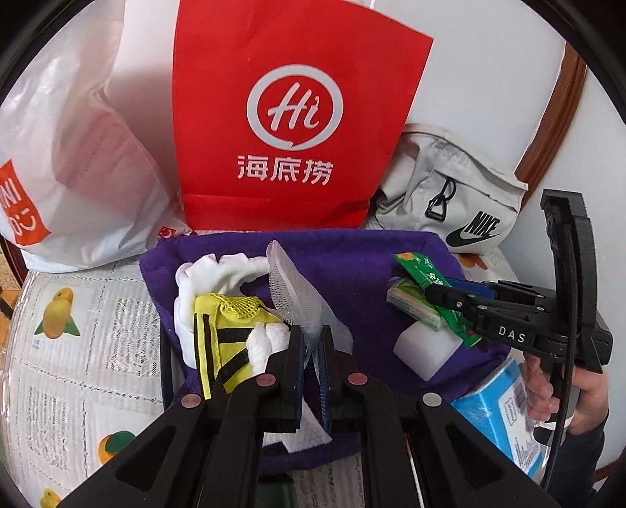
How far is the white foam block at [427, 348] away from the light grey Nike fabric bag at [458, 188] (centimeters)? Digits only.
22.2
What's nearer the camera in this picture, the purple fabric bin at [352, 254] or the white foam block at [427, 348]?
white foam block
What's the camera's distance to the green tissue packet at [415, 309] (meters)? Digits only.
0.218
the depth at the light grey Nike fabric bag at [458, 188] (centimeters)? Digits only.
27.1
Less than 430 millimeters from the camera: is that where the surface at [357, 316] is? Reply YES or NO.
YES
